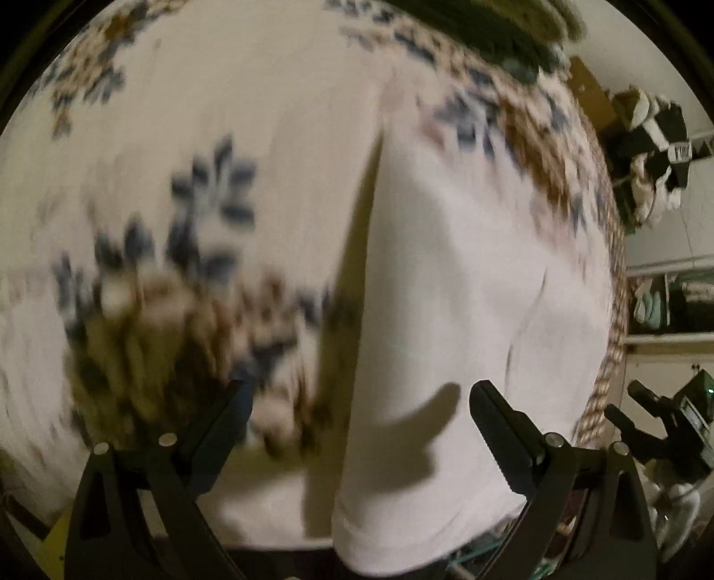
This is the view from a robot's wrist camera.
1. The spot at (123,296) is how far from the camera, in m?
0.104 metres
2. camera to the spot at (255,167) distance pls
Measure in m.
0.121 metres
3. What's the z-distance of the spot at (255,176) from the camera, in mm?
121 millimetres
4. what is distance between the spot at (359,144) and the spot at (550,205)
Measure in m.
0.197 metres
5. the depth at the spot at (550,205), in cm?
20.9 centimetres
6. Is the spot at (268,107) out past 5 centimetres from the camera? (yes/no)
yes
